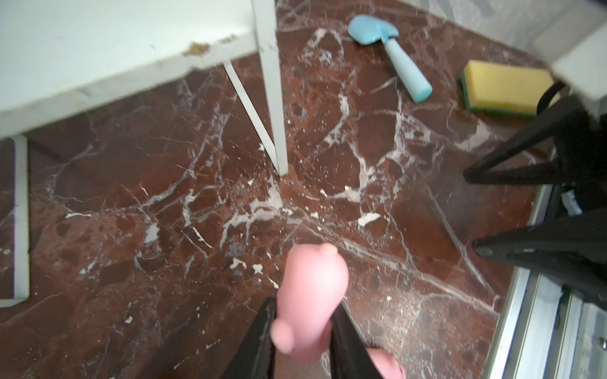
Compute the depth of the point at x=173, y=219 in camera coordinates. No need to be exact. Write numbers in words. twenty-four centimetres
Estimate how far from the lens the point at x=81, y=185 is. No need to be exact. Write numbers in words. twenty-six centimetres
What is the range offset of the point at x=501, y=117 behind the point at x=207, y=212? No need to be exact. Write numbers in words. six centimetres
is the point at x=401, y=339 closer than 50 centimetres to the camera yep
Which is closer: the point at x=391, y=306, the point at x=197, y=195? the point at x=391, y=306
